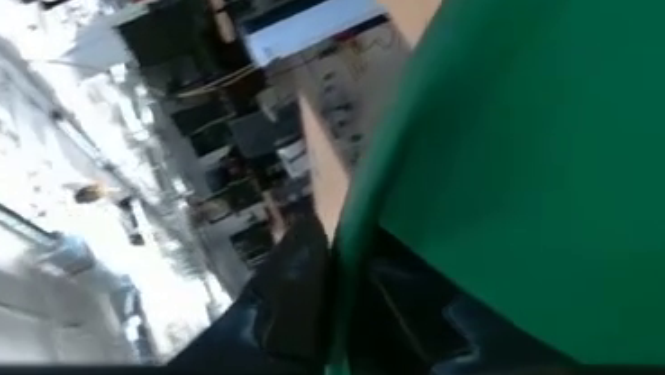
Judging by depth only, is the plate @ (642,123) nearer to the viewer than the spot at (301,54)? Yes.
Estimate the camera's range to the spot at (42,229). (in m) 4.424 m.
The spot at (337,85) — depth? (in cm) 469.0 cm.
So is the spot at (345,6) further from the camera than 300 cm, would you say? No.
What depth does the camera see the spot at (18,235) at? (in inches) 169.6 in.
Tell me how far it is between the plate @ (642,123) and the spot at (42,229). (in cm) 489.9 cm.
